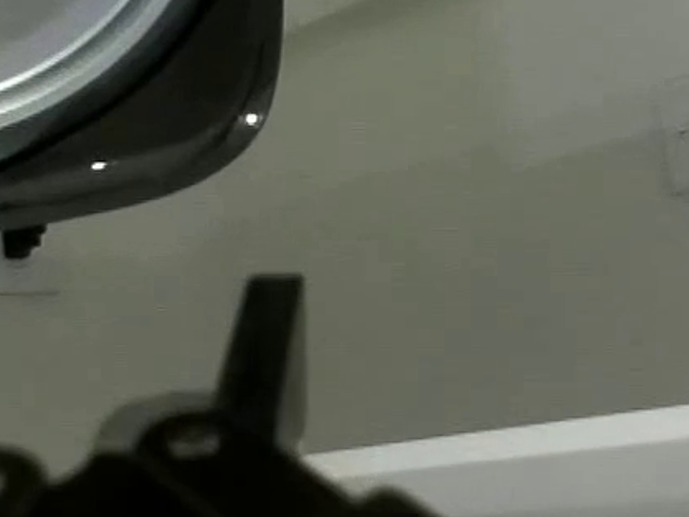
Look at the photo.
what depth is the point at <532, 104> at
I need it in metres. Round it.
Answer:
0.83 m
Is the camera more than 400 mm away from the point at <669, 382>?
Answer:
yes
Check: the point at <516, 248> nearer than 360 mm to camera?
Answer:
no
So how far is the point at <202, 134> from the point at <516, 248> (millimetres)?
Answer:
496 mm
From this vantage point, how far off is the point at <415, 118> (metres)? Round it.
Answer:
0.90 m
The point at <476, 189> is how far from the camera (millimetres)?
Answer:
855 mm
